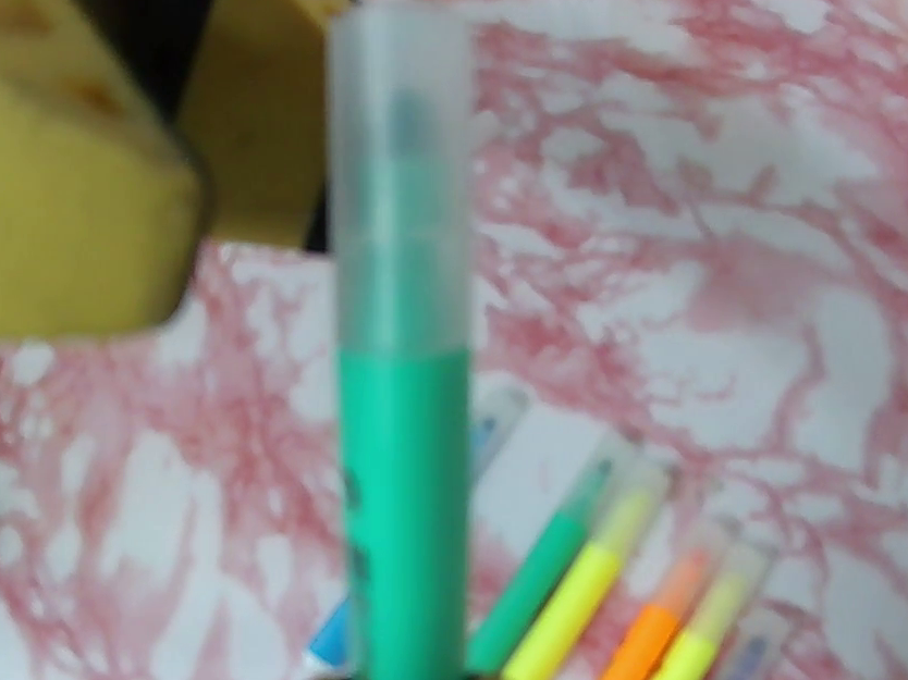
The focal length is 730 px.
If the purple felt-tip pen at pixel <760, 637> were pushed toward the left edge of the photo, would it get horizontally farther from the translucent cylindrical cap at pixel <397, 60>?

no

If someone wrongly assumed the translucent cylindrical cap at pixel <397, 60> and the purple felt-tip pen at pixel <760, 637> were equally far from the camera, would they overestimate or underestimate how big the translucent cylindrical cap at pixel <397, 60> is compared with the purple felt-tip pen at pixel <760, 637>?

overestimate

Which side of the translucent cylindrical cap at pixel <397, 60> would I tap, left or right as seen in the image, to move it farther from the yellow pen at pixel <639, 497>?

right

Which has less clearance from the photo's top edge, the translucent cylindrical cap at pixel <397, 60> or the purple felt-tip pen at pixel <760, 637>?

the translucent cylindrical cap

